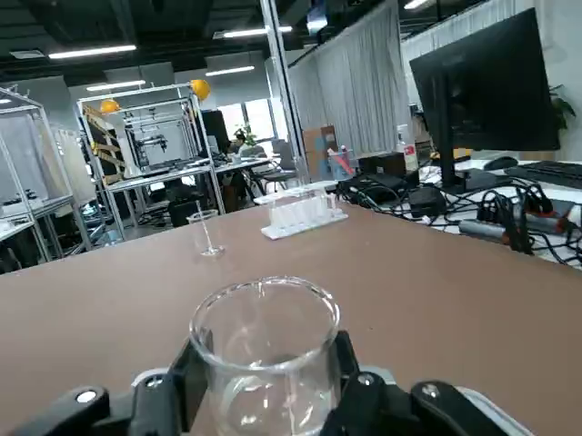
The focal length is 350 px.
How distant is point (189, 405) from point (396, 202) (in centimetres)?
91.9

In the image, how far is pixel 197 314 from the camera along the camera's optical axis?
151 mm

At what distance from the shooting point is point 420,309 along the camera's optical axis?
45.0 cm

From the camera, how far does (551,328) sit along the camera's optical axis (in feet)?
1.206

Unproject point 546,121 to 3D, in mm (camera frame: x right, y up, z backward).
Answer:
(580, 224, -795)

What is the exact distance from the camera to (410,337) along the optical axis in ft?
1.309

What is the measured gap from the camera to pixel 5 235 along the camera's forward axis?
2.099m

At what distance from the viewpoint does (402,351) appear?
0.378 metres

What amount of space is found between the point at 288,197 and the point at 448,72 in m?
0.600

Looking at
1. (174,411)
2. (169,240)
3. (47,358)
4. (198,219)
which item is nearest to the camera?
(174,411)

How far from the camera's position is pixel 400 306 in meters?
0.467

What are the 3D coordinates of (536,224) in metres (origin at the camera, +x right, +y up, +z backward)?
(0.443, -0.010, -0.633)

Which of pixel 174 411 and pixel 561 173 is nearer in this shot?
pixel 174 411

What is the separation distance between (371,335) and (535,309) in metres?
0.190

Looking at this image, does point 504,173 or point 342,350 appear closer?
point 342,350

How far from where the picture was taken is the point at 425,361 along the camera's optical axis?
0.357m

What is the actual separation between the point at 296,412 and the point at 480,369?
0.271 m
